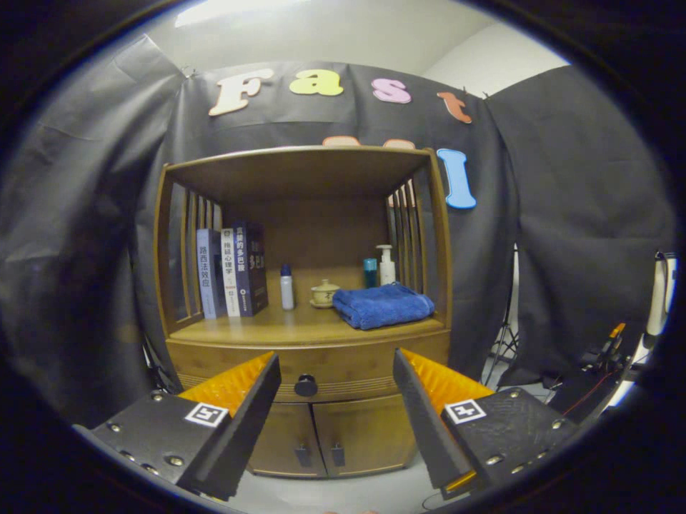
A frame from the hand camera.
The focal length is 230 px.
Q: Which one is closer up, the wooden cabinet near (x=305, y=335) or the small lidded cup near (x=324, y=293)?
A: The wooden cabinet.
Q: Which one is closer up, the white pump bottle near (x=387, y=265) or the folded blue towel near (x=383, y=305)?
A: The folded blue towel.
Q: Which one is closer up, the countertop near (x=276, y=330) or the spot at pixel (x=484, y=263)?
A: The countertop near (x=276, y=330).
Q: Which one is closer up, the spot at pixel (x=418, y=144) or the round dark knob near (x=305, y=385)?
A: The round dark knob near (x=305, y=385).
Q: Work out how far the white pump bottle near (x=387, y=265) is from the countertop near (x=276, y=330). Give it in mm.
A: 372 mm.
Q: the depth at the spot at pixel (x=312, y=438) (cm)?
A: 32.5 cm.
